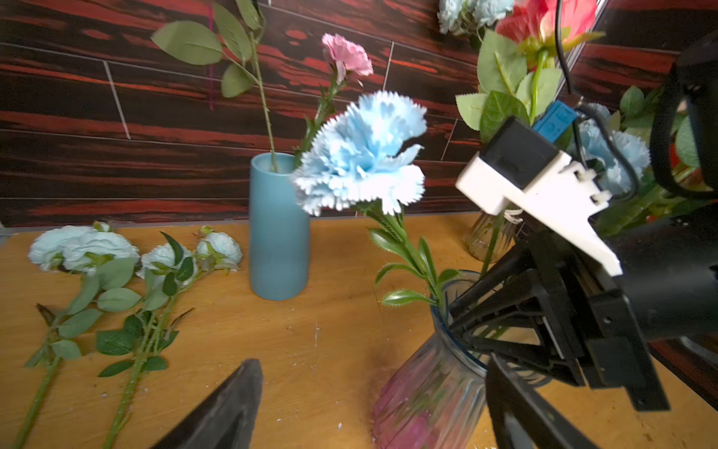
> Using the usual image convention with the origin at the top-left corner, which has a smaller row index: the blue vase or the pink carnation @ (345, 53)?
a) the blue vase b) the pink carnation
b) the pink carnation
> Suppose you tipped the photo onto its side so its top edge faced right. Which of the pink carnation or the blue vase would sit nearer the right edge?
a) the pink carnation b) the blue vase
a) the pink carnation
